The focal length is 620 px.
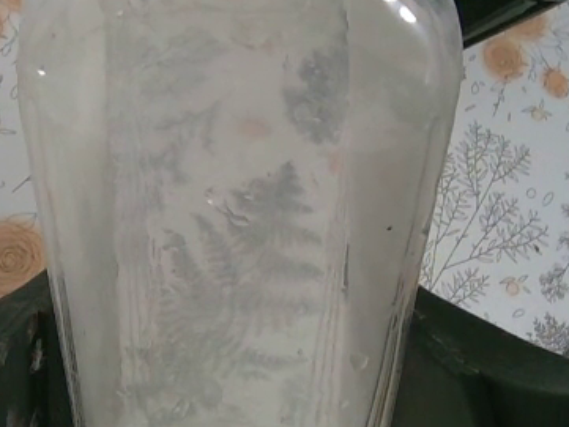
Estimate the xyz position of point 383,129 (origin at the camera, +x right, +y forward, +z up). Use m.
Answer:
(0.013, 0.081, 0.011)

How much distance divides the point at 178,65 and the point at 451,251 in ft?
1.05

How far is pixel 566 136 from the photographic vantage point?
413mm

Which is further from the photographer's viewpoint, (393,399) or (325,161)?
(393,399)

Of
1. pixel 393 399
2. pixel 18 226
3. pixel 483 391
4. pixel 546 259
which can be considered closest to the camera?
pixel 483 391

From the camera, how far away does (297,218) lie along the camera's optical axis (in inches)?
3.29

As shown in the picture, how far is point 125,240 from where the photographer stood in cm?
8.3

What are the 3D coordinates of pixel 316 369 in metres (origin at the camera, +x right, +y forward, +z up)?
(0.005, 0.095, -0.023)

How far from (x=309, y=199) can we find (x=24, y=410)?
4.8 cm

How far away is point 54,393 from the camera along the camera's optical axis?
95 mm

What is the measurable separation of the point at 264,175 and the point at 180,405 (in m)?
0.04

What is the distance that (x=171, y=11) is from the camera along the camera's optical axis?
7.1 cm

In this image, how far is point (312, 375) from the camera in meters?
0.10

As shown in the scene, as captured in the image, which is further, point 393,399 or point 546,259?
point 546,259

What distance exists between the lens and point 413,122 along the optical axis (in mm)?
82

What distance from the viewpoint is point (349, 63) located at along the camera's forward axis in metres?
0.08

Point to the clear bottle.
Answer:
(227, 158)
